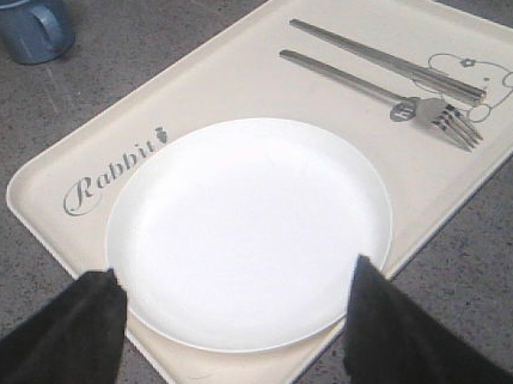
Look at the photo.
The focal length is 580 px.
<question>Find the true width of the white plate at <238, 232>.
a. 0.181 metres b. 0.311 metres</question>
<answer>a. 0.181 metres</answer>
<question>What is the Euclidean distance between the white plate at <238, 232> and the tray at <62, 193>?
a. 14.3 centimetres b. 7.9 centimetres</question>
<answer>a. 14.3 centimetres</answer>
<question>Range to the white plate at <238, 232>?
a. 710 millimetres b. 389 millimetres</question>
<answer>b. 389 millimetres</answer>
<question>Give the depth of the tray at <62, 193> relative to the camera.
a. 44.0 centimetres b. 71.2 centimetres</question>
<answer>a. 44.0 centimetres</answer>
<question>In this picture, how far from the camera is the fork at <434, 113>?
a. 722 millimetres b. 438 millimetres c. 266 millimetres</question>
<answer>b. 438 millimetres</answer>
